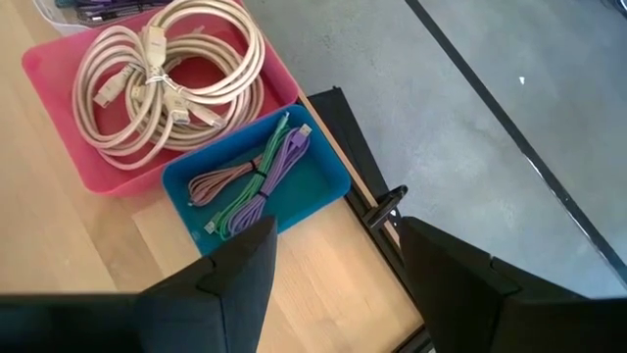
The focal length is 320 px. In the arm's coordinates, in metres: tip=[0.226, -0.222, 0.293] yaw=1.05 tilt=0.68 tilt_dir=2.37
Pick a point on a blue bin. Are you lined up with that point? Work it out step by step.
Blue bin: pixel (312, 180)
Where the gripper would land if it went straight down: (273, 262)
Offset right in the picture ≈ 0.048 m
Offset up in the picture ≈ 0.107 m
Picture right, in the arm's axes = (cos(yaw), sin(yaw)) = (cos(1.05), sin(1.05)) = (0.498, 0.867)
Picture up, in the arm's axes = (-sin(yaw), cos(yaw)) = (-0.867, 0.498)
Move = offset right × picture right + offset up × picture up = 0.048 × (0.498, 0.867) + 0.107 × (-0.867, 0.498) = (-0.069, 0.095) m
New position = tip + move = (0.226, -0.222) + (-0.069, 0.095) = (0.157, -0.127) m
Length of the move = √((-0.069)² + 0.095²) = 0.117 m
Lined up (within 0.02 m)? 0.117 ≥ 0.02, so no
